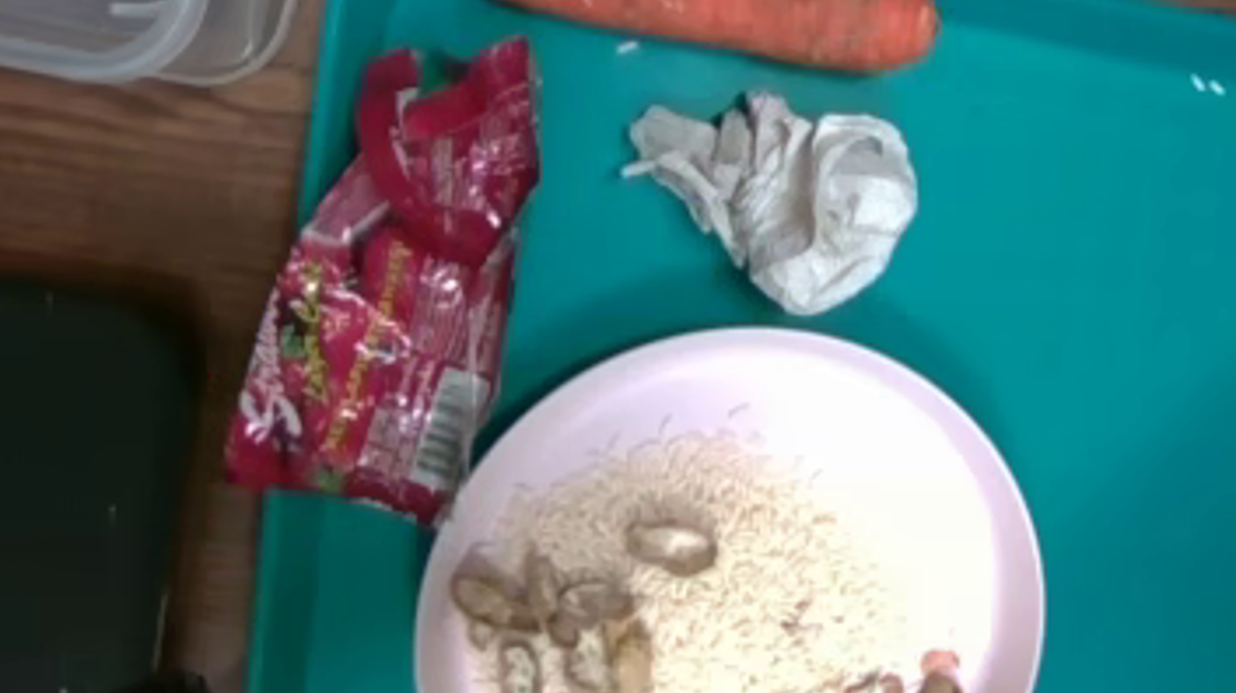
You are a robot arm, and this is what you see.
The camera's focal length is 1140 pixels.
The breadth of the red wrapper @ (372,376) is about 5.5 cm.
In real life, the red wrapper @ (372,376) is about 11.6 cm long.
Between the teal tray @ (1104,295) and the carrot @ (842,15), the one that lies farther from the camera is the teal tray.
